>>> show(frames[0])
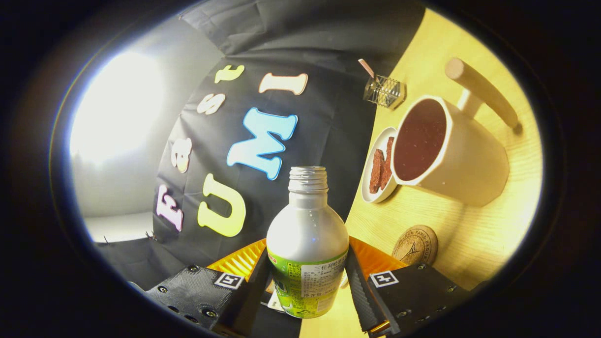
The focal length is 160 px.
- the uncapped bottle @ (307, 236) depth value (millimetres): 93
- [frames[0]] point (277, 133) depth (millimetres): 709
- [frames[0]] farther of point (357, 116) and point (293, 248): point (357, 116)
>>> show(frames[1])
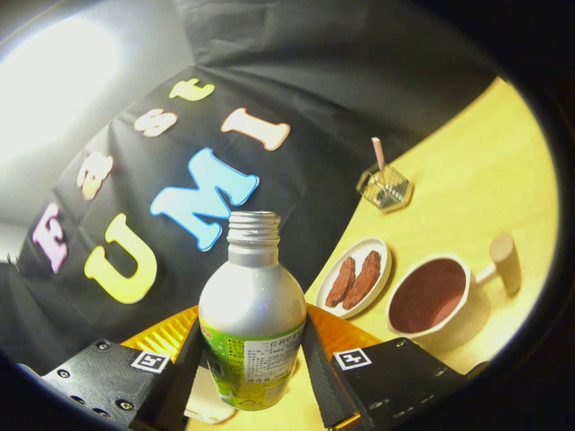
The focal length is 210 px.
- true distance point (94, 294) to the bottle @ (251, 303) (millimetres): 848
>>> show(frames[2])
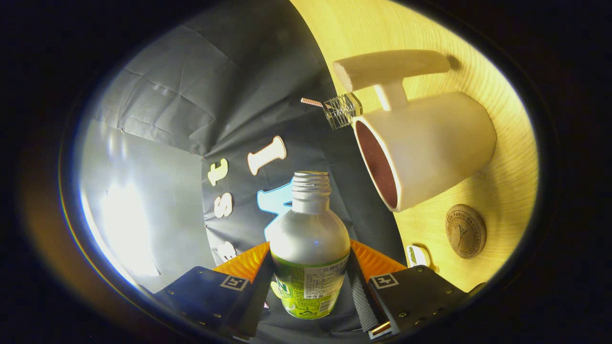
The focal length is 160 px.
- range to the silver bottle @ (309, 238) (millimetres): 95
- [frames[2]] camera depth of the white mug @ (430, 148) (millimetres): 67
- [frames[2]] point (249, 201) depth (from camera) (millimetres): 863
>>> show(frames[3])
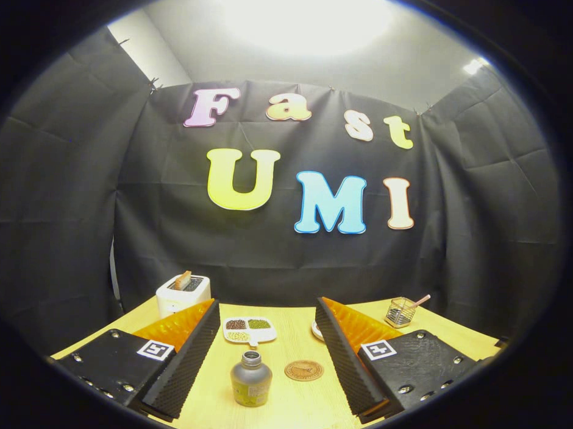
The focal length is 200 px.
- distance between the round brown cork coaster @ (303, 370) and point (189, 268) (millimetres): 635
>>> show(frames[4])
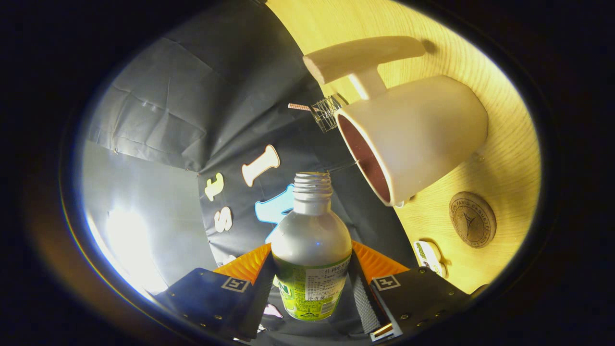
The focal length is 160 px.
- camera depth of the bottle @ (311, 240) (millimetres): 95
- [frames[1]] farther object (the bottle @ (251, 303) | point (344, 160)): point (344, 160)
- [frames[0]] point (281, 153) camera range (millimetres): 689
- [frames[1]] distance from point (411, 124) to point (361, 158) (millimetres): 289
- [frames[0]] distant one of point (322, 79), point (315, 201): point (322, 79)
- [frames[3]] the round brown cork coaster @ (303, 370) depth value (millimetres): 319
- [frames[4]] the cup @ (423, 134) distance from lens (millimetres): 64
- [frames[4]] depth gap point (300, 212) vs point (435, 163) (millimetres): 41
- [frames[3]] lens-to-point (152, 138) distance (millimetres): 771
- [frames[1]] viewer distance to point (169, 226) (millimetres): 623
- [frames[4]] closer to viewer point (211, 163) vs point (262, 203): point (262, 203)
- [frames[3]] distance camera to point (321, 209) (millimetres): 840
